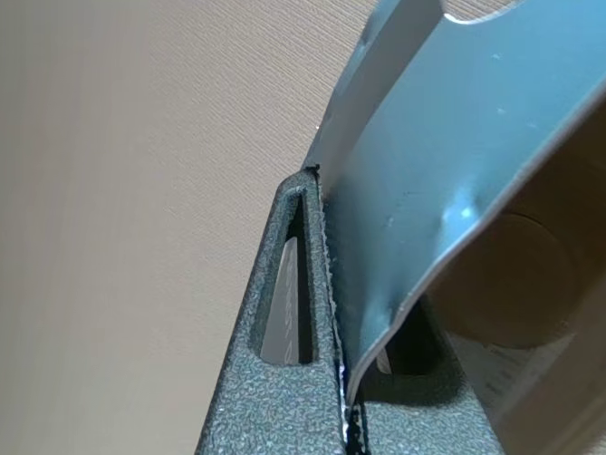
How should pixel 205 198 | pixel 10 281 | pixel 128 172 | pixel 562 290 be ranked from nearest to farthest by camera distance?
pixel 562 290
pixel 205 198
pixel 128 172
pixel 10 281

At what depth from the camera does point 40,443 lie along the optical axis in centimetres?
46.7

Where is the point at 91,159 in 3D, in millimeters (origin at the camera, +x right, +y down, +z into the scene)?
(-119, -38, 321)

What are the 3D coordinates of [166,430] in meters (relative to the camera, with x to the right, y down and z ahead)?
(-0.075, 0.110, 0.313)

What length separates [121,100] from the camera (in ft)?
0.944

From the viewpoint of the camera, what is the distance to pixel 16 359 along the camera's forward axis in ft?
1.549

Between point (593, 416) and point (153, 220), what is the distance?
0.669 ft

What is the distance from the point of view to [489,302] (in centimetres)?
16.7

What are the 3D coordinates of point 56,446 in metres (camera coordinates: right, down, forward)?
(-0.191, 0.170, 0.440)

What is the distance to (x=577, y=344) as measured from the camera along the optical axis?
154 mm

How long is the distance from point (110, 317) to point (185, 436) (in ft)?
0.277

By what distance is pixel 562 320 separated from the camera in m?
0.155

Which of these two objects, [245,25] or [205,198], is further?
[205,198]

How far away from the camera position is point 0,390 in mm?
520

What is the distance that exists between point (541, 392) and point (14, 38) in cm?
37.0

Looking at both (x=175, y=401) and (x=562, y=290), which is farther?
(x=175, y=401)

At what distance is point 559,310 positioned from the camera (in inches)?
6.08

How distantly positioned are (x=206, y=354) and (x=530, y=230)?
0.168 metres

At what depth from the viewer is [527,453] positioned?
0.170 meters

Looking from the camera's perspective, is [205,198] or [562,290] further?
[205,198]

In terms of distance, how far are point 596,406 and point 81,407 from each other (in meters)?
0.337

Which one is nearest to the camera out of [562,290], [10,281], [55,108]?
[562,290]

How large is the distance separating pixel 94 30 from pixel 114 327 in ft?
0.546
